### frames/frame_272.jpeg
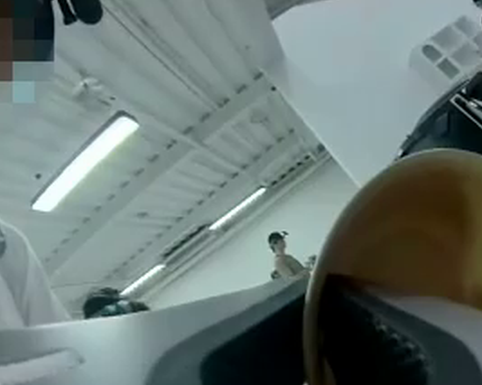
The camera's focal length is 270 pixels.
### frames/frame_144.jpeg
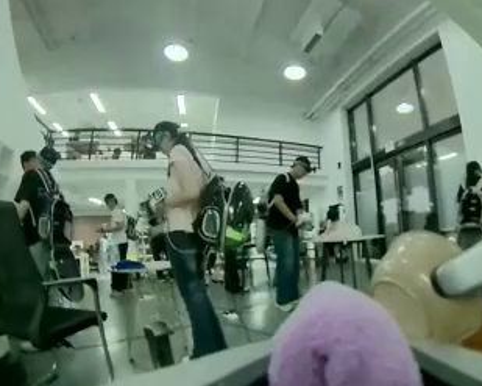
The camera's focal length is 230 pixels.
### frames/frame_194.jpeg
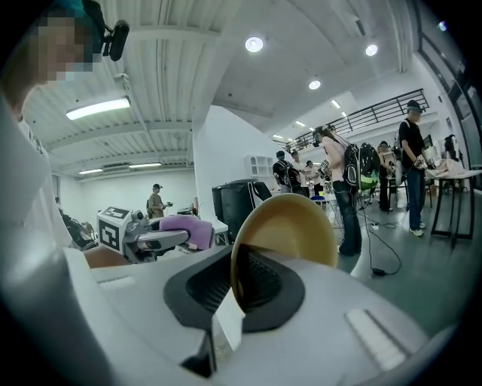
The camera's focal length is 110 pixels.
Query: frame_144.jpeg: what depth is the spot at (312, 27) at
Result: 4.13 m
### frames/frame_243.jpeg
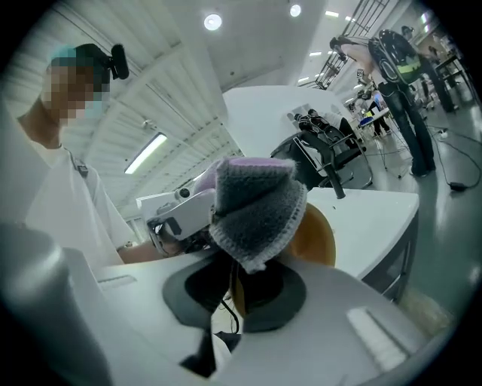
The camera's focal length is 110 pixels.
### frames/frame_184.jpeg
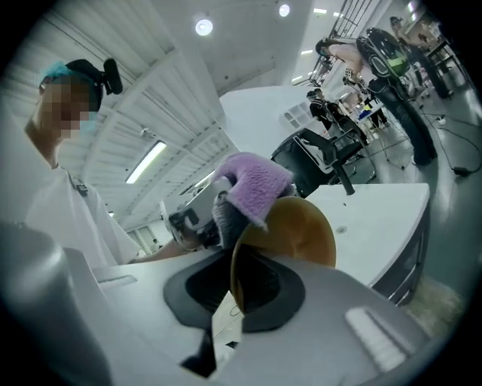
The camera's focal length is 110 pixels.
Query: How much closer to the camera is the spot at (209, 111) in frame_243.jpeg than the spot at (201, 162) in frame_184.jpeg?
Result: 1.90 m
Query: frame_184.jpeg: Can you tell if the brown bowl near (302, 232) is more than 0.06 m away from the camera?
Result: yes
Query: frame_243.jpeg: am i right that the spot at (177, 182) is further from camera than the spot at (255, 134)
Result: yes
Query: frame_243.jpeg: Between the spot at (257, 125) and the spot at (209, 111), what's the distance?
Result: 1.25 m
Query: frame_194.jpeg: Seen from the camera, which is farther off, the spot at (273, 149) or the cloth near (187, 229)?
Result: the spot at (273, 149)
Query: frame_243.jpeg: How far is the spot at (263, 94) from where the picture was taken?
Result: 2.69 m
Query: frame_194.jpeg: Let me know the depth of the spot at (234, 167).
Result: 2.92 m
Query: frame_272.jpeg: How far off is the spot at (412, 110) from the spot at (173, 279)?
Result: 5.31 m
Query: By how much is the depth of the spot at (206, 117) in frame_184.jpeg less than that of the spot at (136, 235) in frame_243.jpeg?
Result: 1.80 m
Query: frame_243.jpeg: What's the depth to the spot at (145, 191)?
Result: 3.51 m
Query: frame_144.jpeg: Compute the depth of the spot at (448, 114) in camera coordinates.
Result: 2.98 m
